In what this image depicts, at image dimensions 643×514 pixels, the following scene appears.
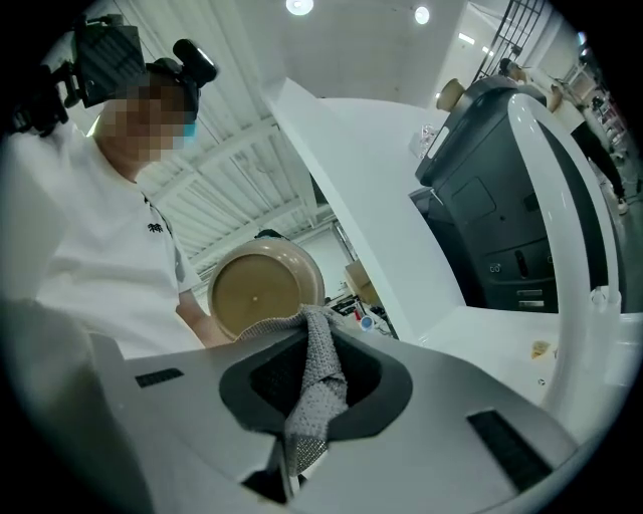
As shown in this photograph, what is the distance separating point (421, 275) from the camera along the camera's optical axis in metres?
0.45

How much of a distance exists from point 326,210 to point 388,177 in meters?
3.00

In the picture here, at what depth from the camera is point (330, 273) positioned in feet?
11.47

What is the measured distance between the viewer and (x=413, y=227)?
48.3 centimetres

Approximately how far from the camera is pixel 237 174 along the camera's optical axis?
5.965 ft

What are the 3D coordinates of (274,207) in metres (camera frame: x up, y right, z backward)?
(0.922, -0.933, -2.923)

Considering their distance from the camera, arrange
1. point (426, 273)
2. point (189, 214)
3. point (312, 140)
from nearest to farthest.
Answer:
1. point (426, 273)
2. point (312, 140)
3. point (189, 214)

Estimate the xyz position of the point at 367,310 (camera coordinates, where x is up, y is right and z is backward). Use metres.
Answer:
(-0.357, 0.284, -0.881)

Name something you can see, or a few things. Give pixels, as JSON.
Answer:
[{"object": "grey knitted cloth", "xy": [313, 395]}]

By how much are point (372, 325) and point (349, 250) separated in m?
1.73

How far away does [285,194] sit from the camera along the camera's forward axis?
8.959 ft

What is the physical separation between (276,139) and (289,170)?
0.60m

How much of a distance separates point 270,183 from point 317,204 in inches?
43.95

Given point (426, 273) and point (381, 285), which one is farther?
point (381, 285)

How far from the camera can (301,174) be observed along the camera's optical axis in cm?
211.3

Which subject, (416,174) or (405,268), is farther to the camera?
(416,174)

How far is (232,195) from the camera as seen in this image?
2.11 meters

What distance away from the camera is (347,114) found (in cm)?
62.9
